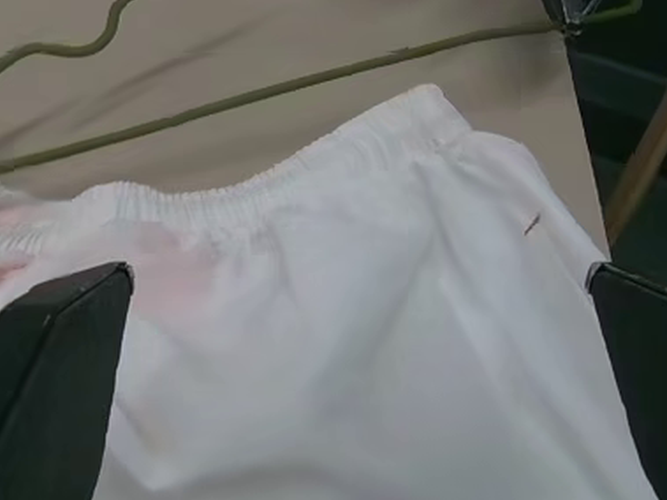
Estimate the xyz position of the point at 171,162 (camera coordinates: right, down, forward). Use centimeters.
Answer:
(-6.3, -3.4, 26.6)

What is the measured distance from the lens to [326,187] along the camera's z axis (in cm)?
24.3

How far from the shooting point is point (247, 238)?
0.225 m

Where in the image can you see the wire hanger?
[261,92]

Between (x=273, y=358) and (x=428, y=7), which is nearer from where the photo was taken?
(x=273, y=358)

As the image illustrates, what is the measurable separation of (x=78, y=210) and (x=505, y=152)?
5.83 inches

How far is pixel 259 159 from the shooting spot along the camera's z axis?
0.272 meters

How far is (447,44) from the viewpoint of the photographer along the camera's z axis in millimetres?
339

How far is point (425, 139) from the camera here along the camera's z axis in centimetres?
25.6

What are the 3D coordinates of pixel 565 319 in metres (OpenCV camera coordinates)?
(0.072, 0.022, 0.220)

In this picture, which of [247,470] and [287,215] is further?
[287,215]

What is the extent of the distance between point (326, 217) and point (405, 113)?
0.187 ft

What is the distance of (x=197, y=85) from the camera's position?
0.994 feet

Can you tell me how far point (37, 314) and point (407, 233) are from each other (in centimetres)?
16.5

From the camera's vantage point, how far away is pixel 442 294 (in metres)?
0.219

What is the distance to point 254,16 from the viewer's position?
1.139 feet

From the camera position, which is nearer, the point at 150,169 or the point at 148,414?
the point at 148,414

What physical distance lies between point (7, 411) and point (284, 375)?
129 millimetres
